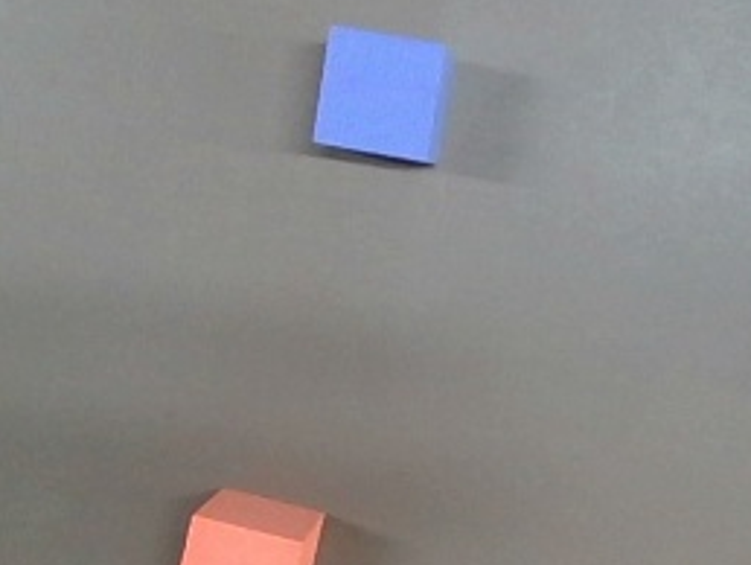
- If the photo is flipped horizontally, on which side of the orange block at pixel (248, 563) would the blue block at pixel (382, 100) appear: left or right?
- left
- After rotating the image 180 degrees, would the blue block at pixel (382, 100) be shown higher than the orange block at pixel (248, 563)?
- no
- Turn the image upside down: which of the blue block at pixel (382, 100) or the orange block at pixel (248, 563) would now appear higher?
- the orange block
- To move the view from the orange block at pixel (248, 563) over to the blue block at pixel (382, 100), should the frame pan right or left?
- right
